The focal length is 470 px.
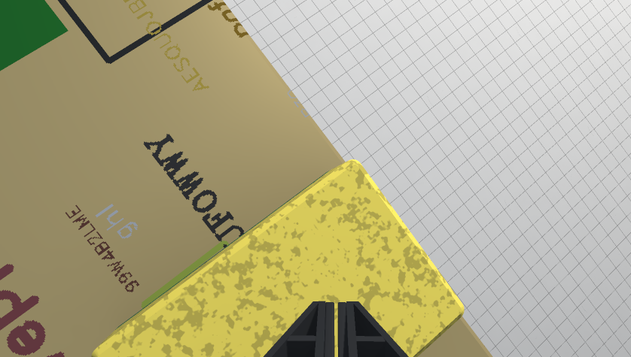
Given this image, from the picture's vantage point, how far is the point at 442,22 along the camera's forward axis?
957 mm

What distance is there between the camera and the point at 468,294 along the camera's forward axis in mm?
906

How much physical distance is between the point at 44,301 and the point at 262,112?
10.1 cm

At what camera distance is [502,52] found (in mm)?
978

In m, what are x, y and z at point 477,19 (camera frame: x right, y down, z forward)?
(0.337, -0.332, 0.974)

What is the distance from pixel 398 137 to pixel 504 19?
358 millimetres

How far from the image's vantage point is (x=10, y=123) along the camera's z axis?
0.536 ft

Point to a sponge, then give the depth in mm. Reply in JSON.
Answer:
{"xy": [296, 270], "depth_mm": 145}

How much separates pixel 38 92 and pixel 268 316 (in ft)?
0.374

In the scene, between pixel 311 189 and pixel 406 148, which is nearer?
pixel 311 189

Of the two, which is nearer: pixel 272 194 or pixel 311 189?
pixel 311 189

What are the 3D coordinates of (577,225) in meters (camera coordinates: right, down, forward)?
(0.546, 0.097, 0.971)

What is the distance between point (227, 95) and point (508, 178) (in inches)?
34.69

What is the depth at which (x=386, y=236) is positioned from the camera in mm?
152

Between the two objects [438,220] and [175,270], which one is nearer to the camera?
[175,270]

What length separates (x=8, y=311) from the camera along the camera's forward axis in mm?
157

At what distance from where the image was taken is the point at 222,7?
0.601ft

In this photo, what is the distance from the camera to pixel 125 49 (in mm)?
174
